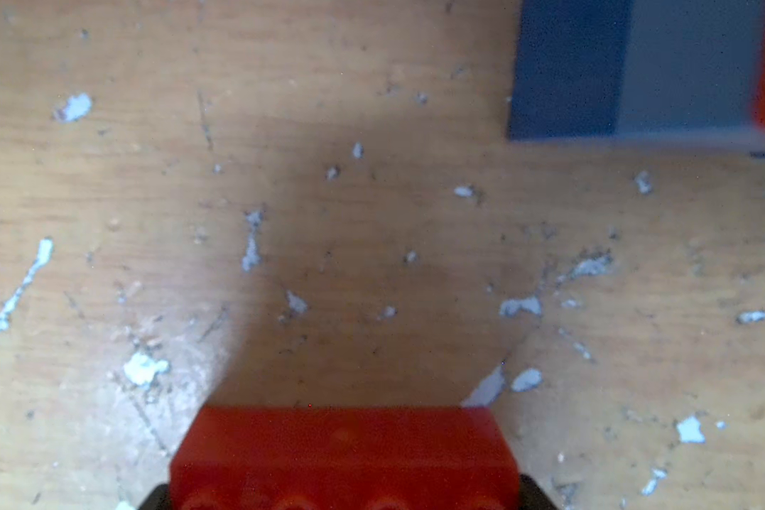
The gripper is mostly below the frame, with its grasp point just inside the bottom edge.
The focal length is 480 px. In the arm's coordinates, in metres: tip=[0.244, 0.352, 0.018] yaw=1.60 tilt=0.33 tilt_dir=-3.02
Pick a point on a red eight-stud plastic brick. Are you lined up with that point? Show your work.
Red eight-stud plastic brick: at (346, 452)
Going straight down, the gripper lands at: (330, 508)
Gap right in the picture ≈ 0.002 m
Gap up in the picture ≈ 0.017 m
Picture right, in the arm's axes = (cos(yaw), sin(yaw)) = (cos(1.60), sin(1.60)) = (-0.029, 1.000)
Picture up, in the arm's axes = (-sin(yaw), cos(yaw)) = (-1.000, -0.029)
Move = gap right * picture right + gap up * picture up = 0.002 * (-0.029, 1.000) + 0.017 * (-1.000, -0.029) = (-0.017, 0.002) m
Goal = tip + move = (0.244, 0.352) + (-0.017, 0.002) = (0.227, 0.354) m
Length of the move = sqrt((-0.017)^2 + 0.002^2) = 0.017 m
Lined up (within 0.02 m)? 0.017 < 0.02, so yes
